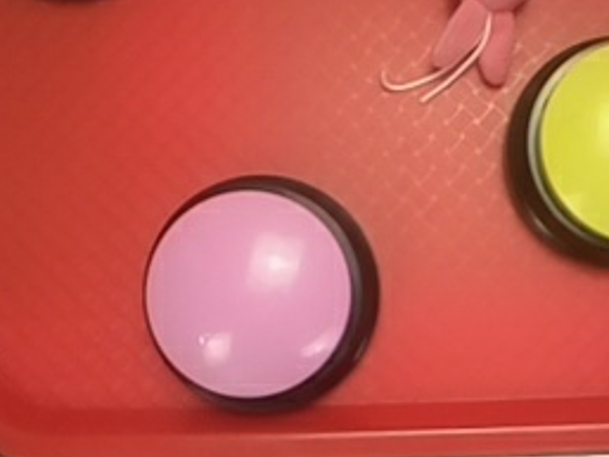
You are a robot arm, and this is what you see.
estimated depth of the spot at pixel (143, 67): 30.7 centimeters
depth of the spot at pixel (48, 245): 30.5 centimeters
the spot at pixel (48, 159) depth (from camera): 30.8 centimeters
